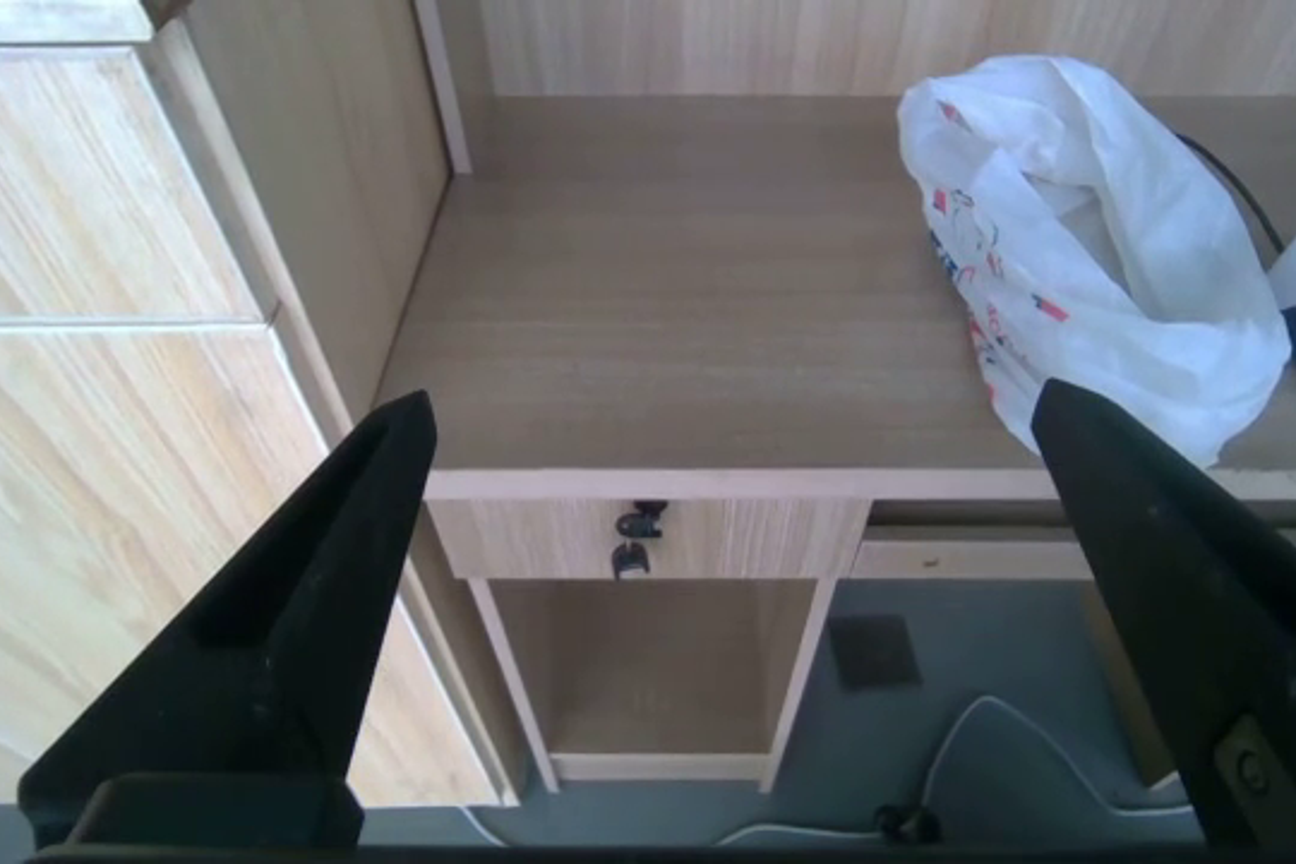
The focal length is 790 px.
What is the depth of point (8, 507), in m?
0.487
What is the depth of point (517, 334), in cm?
53.6
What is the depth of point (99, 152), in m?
0.313
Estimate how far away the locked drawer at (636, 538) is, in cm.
54.1
